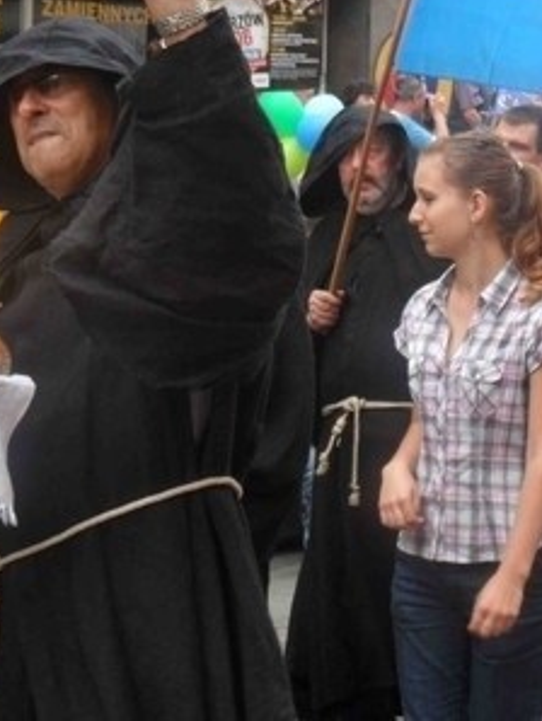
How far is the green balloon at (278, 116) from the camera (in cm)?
974.2
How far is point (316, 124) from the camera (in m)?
9.633
